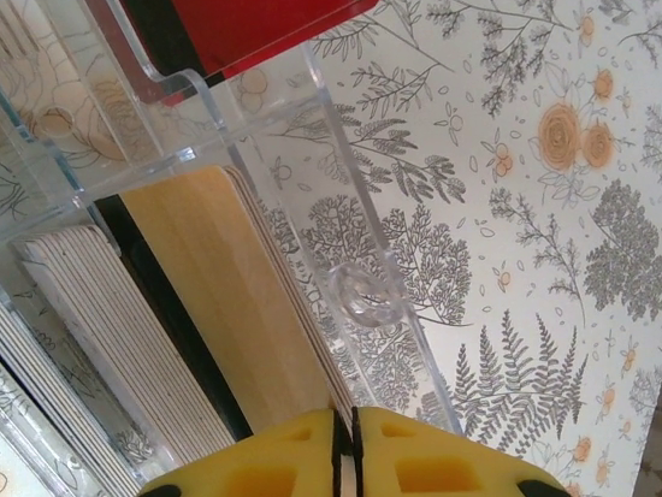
At what distance from the camera does point (483, 33) appear (cm)? Number only. 24.1
How far does the camera sit from point (392, 1) (cm)? Number only. 21.2
what is distance of point (39, 33) to the camera
Measure in cm. Number only. 14.8
How far do you reckon point (110, 136) is from point (39, 33) (cm)? Number only. 3.6
Which is the more faraway one, point (110, 136) or point (282, 89)? point (282, 89)
From the camera, how far is point (438, 415) (cm)? Number only. 25.4
Please determine how far apart point (282, 57) and point (438, 415) are. Measure in cm. Number only. 19.6
How far into the scene is point (282, 57), counting from the camera (cm)? Number only. 18.9
